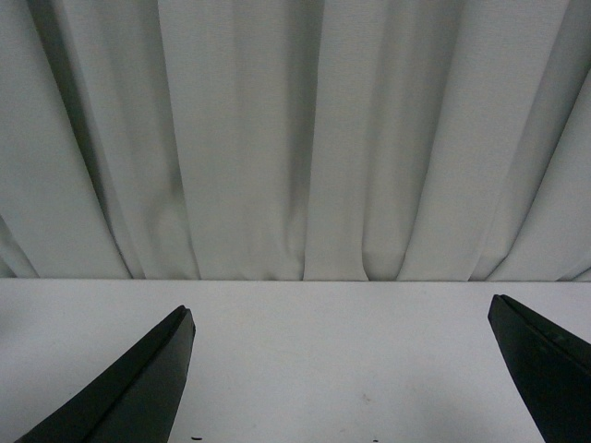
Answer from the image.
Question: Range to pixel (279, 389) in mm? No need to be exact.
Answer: 367

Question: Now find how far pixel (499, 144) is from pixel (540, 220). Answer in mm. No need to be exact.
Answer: 131

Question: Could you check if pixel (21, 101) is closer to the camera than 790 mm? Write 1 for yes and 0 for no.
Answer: 1

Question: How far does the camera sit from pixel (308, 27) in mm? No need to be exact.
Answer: 333

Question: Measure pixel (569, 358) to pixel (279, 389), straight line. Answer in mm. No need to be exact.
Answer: 333

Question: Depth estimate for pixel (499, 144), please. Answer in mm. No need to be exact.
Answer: 354

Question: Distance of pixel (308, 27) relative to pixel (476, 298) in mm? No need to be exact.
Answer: 380

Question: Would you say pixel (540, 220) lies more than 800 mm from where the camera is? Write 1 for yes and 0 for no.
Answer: 0

